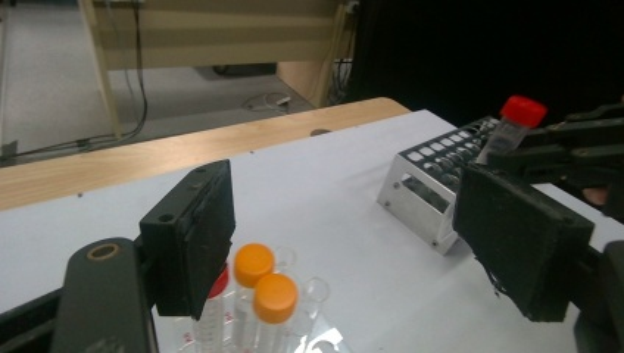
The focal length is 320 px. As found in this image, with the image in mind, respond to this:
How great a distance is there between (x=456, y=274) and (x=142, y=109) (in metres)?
1.835

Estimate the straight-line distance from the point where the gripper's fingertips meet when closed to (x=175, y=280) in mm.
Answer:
62

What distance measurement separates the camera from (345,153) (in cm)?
47.5

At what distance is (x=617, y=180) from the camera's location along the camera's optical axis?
6.55 inches

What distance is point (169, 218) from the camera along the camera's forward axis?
0.068 metres

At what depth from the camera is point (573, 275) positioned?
67 millimetres

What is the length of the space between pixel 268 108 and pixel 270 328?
1.941 meters

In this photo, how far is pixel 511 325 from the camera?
0.965ft

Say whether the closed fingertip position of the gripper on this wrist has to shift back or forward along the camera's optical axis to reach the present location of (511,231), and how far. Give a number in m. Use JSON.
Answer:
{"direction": "back", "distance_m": 0.033}

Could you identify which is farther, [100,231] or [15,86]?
[15,86]

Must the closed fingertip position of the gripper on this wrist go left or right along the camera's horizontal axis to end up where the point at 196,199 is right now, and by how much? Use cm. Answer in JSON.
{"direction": "left", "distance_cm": 3.7}

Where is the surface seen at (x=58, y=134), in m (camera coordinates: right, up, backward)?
(-1.171, 0.194, -1.464)

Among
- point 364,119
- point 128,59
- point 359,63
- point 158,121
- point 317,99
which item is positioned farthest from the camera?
point 317,99

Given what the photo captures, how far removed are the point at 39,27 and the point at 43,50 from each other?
1.709ft

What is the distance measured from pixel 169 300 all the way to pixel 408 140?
518 millimetres

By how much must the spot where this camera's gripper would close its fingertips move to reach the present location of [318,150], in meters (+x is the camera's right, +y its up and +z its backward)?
(0.000, 0.040, -0.359)

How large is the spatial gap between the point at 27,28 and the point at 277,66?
6.132 ft

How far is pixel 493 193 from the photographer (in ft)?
0.277

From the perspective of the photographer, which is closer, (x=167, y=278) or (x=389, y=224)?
(x=167, y=278)

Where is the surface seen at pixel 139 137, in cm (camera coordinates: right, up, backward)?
(-83.7, 19.0, -154.3)

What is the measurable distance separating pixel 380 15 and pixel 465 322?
4.501ft

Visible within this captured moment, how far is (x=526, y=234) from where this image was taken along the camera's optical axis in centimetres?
7.3

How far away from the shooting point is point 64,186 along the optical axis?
36.0 cm

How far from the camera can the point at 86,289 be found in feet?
0.174

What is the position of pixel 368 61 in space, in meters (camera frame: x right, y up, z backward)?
(0.264, 0.537, -1.481)

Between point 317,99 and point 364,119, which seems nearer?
point 364,119

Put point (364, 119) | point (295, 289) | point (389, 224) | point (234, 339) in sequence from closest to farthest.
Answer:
point (295, 289)
point (234, 339)
point (389, 224)
point (364, 119)
